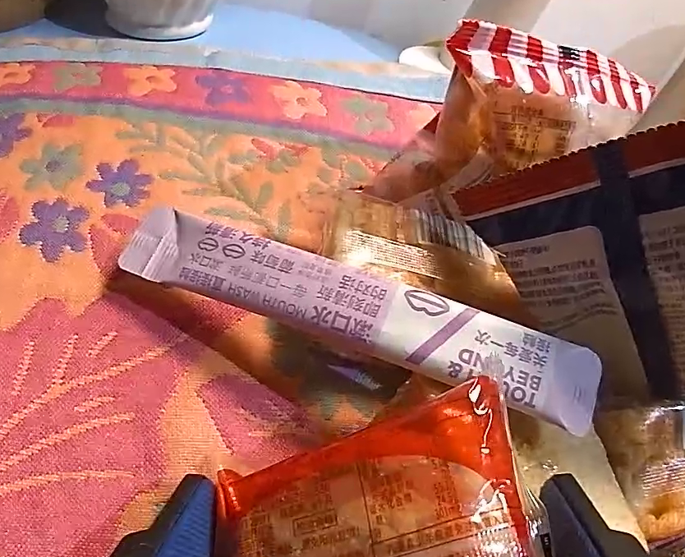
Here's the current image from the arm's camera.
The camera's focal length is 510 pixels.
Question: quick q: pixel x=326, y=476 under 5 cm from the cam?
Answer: Nope.

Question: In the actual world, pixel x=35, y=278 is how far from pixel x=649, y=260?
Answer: 17.7 cm.

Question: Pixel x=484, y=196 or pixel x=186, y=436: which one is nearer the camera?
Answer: Pixel x=186, y=436.

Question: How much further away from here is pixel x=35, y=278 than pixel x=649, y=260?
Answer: 2.7 cm.

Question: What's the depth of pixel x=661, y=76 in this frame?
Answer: 43.7 cm.

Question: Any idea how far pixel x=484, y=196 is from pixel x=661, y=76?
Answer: 45.8 cm.

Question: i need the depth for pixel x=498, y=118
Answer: 14.8 cm.

